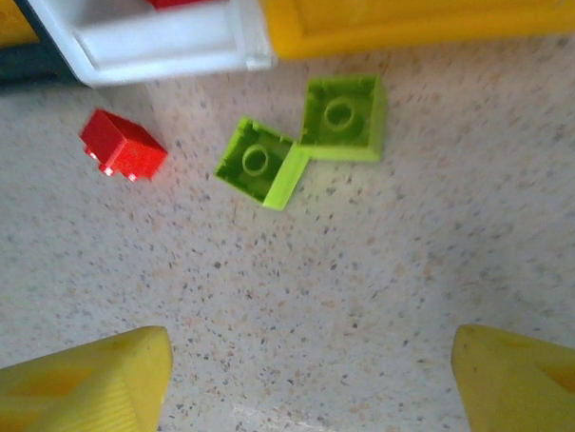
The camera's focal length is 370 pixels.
(1) Tell me whether the yellow bin at [317, 13] is above or below the gripper axis in the wrist view, and how far. [centimetres] Count down as positive.
Solution: -7.6
(2) does the gripper need to shift right to line up with the green lego at [262, 163]
Reply YES or NO.
Solution: NO
(3) In the wrist image, what vertical offset does the green lego at [262, 163] have from the end effector's pointing axis? [centimetres] Positive means down.
Solution: -1.6
